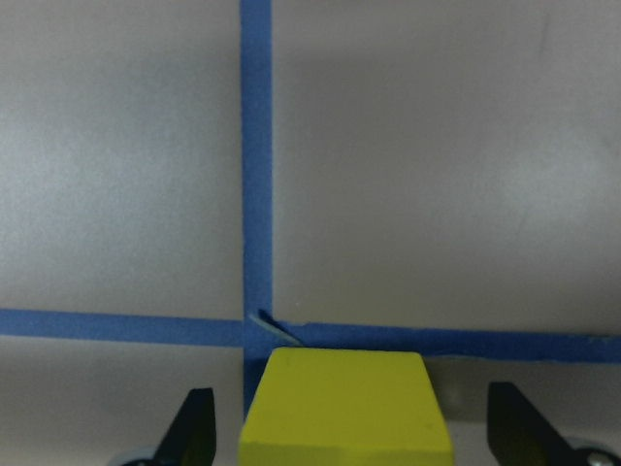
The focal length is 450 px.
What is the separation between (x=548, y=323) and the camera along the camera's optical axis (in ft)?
0.510

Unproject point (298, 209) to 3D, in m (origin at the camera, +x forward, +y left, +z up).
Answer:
(0.155, 0.006, 0.008)

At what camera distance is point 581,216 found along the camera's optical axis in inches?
5.79

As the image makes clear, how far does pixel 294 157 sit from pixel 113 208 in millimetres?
68

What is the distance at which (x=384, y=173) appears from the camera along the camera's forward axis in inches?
5.95

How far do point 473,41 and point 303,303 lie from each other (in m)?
0.104

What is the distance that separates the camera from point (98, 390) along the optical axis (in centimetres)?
17.2

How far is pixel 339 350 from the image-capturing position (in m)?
0.162

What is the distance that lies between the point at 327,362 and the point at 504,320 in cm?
6.3

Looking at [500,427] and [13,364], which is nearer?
[500,427]

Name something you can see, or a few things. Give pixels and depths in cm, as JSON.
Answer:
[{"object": "yellow block", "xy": [346, 406], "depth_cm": 13.0}]

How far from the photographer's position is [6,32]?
0.153 metres

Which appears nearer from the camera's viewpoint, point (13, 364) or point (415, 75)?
point (415, 75)

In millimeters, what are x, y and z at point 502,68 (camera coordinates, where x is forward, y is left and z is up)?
(142, -60, 52)

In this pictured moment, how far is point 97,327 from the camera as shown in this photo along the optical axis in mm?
169

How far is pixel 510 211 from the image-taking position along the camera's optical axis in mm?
149

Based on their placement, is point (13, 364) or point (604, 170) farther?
point (13, 364)

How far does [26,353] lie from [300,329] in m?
0.106
